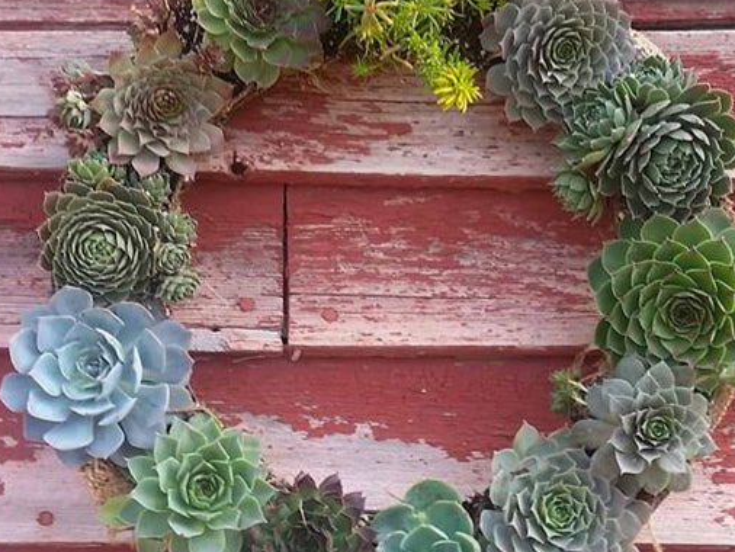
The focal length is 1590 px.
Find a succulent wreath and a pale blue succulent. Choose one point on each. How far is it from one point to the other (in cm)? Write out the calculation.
Succulent wreath: at (446, 25), depth ≈ 86.7 cm
Pale blue succulent: at (96, 376), depth ≈ 80.6 cm
Gap across the image ≈ 25.7 cm
Depth gap = 86.7 − 80.6 = 6.1 cm
Straight-line distance = √(gap across the image² + depth gap²) = √(25.7² + 6.1²) = 26.4 cm
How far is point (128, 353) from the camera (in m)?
0.808
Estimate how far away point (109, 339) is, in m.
0.803
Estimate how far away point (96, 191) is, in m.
0.823
